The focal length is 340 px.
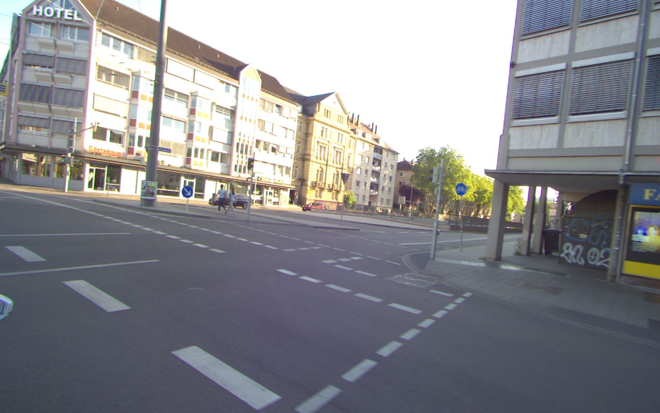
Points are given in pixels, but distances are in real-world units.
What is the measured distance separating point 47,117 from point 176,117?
12235 mm

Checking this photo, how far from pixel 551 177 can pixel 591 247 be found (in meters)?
5.45

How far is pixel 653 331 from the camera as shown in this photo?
6.06 meters

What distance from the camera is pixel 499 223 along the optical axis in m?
12.7

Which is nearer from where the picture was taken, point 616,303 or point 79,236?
point 616,303

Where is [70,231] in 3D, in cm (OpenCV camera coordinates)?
(-688, 40, 897)

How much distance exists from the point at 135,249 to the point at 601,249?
1598 cm

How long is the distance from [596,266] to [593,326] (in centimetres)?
905

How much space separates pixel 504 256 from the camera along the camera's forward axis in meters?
15.0

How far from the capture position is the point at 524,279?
9.86 metres

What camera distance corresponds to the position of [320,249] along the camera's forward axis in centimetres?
1151

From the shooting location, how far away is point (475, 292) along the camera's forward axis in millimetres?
7866

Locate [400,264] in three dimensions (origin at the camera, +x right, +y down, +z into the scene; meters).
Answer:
(2.20, 1.48, 10.72)

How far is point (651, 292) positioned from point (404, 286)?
302 inches

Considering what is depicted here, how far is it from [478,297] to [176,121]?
45204 millimetres

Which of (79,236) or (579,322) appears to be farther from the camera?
(79,236)

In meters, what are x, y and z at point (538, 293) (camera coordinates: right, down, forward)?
(4.99, 1.81, 8.19)

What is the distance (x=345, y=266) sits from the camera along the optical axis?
911cm

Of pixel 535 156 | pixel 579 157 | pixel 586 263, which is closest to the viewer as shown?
pixel 579 157

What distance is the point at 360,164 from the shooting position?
75.8 m

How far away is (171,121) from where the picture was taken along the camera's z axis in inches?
1737

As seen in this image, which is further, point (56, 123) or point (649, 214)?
point (56, 123)

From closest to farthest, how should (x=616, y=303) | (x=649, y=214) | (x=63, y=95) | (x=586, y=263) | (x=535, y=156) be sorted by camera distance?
(x=616, y=303) < (x=649, y=214) < (x=535, y=156) < (x=586, y=263) < (x=63, y=95)
